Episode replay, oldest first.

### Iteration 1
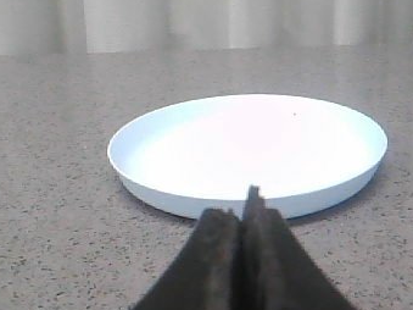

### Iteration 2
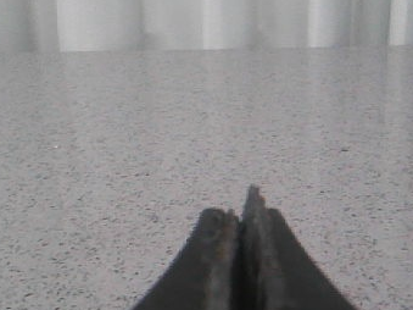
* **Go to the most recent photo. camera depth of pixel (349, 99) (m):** 0.538
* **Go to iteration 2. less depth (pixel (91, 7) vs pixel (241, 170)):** pixel (241, 170)
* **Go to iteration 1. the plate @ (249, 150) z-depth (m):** 0.433
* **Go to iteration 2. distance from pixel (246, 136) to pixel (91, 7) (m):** 0.352
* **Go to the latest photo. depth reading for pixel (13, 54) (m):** 0.759
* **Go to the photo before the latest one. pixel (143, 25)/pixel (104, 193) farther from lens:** pixel (143, 25)
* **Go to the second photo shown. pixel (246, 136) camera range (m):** 0.463
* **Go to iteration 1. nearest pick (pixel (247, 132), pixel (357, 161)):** pixel (357, 161)
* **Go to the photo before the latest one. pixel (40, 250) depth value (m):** 0.327
